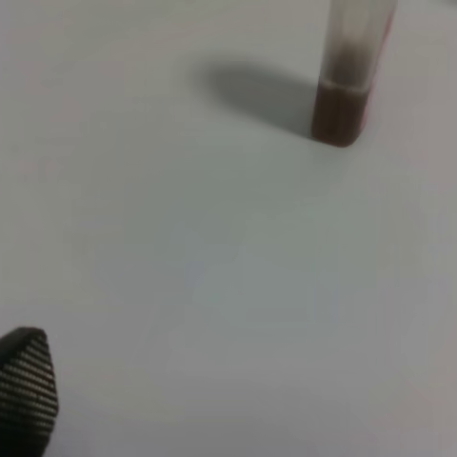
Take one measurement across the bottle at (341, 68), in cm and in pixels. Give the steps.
Real span ≈ 3.6 cm
Endpoints: (321, 65), (374, 74)
Span in pixels = √((374 − 321)² + (74 − 65)²) = 54 px
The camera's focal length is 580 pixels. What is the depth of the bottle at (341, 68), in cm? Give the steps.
Depth = focal length × real span ÷ span in pixels = 580 × 3.6 ÷ 54 = 38.7 cm
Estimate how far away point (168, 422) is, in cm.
29.7
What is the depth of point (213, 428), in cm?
29.6
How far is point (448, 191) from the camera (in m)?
0.411
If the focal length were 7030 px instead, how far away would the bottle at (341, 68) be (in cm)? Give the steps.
Depth = focal length × real span ÷ span in pixels = 7030 × 3.6 ÷ 54 = 468.7 cm
